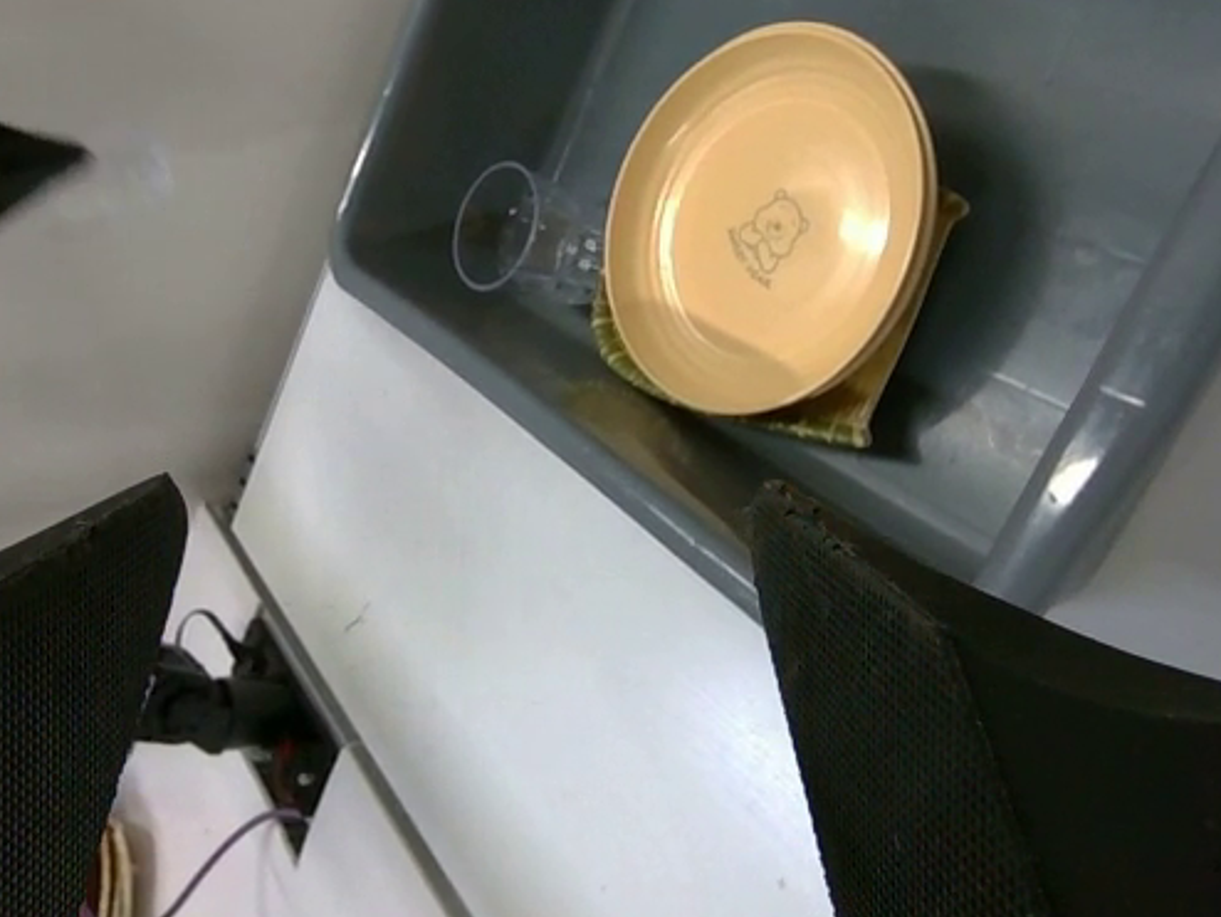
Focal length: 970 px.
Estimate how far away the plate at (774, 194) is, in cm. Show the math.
True size ≈ 19.7 cm
Edge pixels: (723, 413), (816, 26)
Apparent size = √((816 − 723)² + (413 − 26)²) = 398 px
Distance = focal length × true size / apparent size = 970 × 19.7 / 398 = 48.0 cm
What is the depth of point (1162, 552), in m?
0.391
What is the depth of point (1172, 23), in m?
0.420
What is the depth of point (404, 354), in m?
0.838
